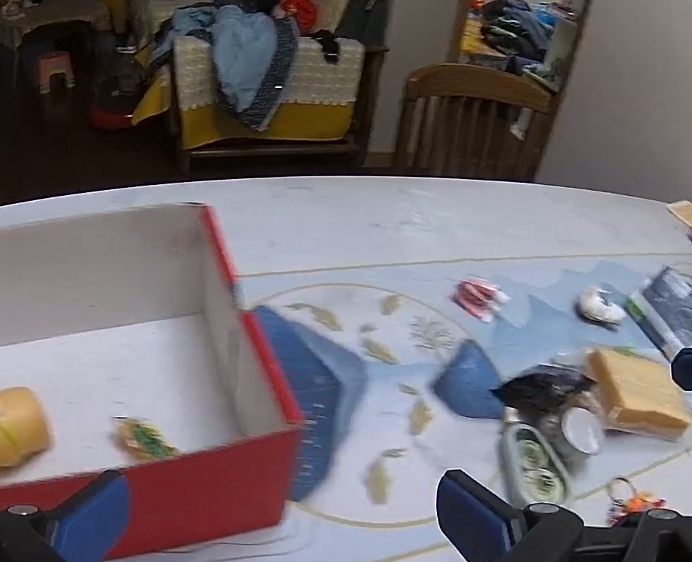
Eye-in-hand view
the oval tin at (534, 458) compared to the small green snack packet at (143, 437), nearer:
The small green snack packet.
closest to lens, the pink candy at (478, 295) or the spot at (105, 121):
The pink candy at (478, 295).
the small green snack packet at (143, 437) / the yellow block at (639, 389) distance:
0.410 m.
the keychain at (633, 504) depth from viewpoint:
0.362 m.
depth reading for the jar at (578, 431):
0.380 m.
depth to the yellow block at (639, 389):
0.432 m.
